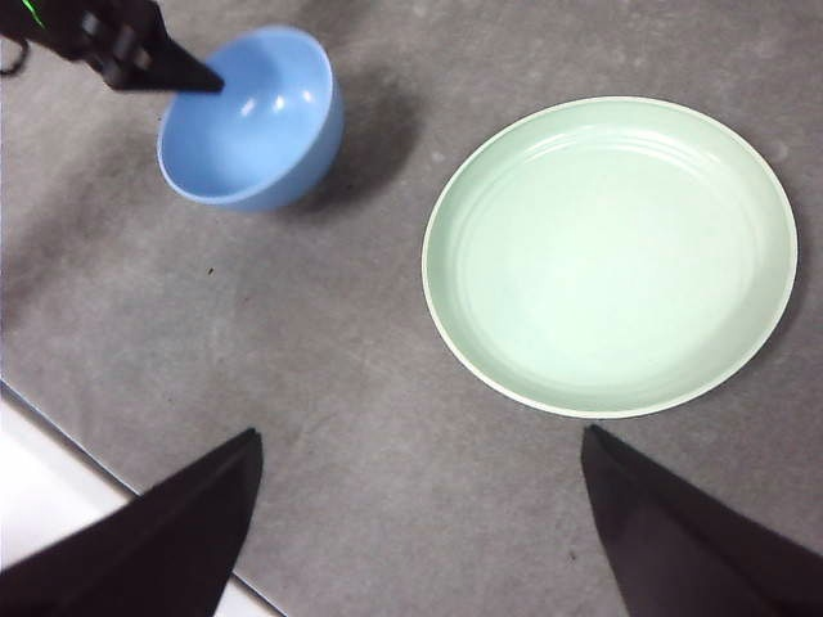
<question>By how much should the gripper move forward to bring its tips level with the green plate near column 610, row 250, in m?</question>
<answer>0.230 m</answer>
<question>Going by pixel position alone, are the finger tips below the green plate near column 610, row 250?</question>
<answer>Yes</answer>
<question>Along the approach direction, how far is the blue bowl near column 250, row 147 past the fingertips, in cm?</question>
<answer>35.2 cm</answer>
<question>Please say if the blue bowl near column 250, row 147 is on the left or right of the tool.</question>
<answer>Left</answer>
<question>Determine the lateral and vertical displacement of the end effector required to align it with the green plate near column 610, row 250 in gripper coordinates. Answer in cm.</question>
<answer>Right by 11.2 cm and down by 2.1 cm</answer>
